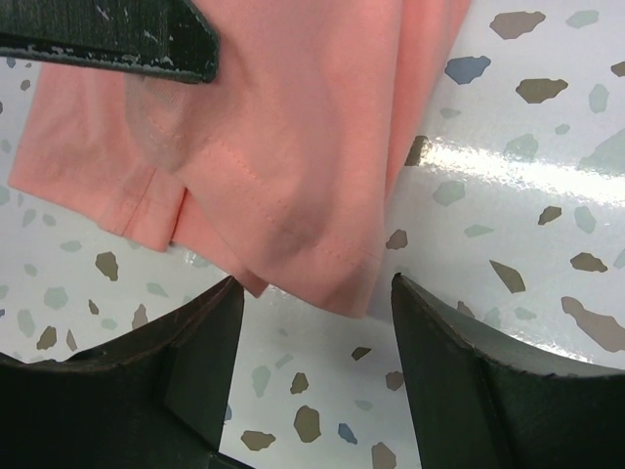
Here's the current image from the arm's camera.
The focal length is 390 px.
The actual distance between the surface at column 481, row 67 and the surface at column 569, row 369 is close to 15 centimetres.
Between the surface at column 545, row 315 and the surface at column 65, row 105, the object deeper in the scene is the surface at column 65, row 105.
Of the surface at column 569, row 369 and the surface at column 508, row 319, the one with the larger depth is the surface at column 508, row 319.
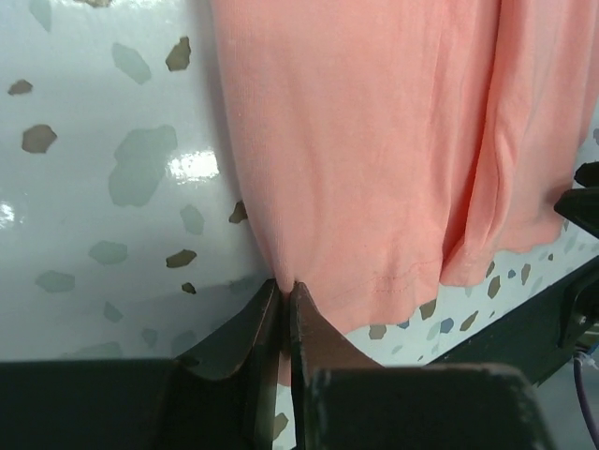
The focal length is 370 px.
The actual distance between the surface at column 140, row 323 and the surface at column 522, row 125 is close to 20 centimetres.
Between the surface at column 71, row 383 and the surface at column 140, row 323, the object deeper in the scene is the surface at column 140, row 323.
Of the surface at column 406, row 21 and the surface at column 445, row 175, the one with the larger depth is the surface at column 445, row 175.
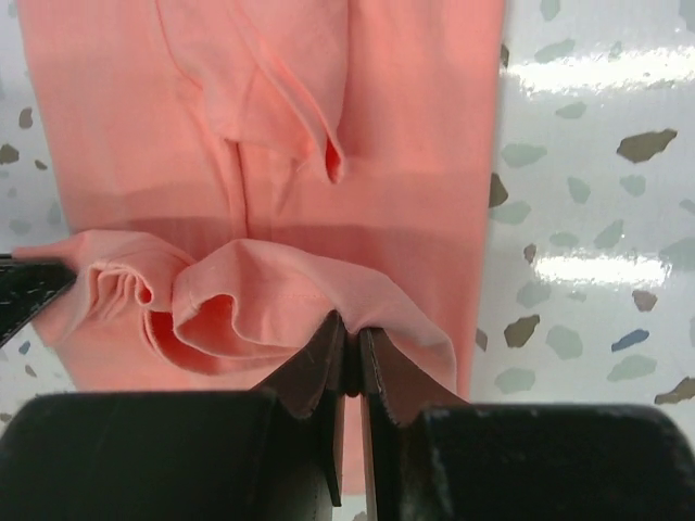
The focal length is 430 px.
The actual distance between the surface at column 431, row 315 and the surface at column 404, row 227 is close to 4 centimetres.
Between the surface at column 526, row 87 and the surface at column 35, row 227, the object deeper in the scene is the surface at column 35, row 227.
